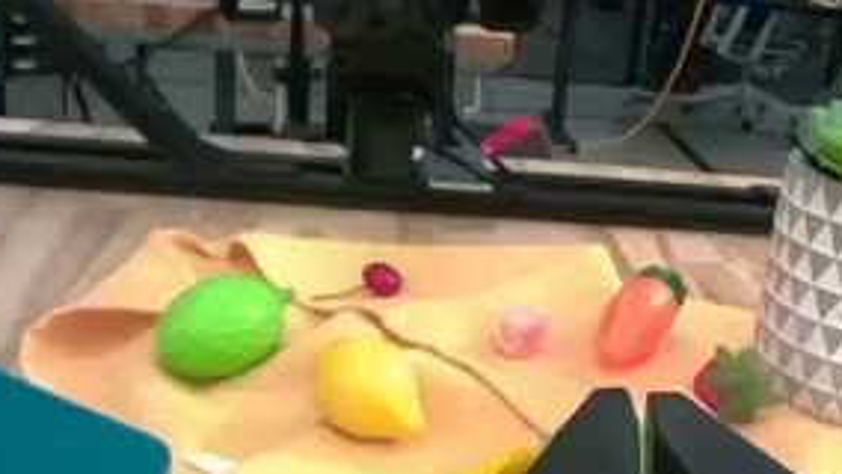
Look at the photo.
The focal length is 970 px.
Query: If crop_x is updated from the green textured ball's center x to the orange carrot's center x, does the crop move toward the right or left?
Result: right
Query: Pushing it toward the image centre, which direction does the orange carrot go: right or left?
Result: left
Query: To put the green textured ball at the image centre by turning the camera, should the camera turn right or left?
Result: left
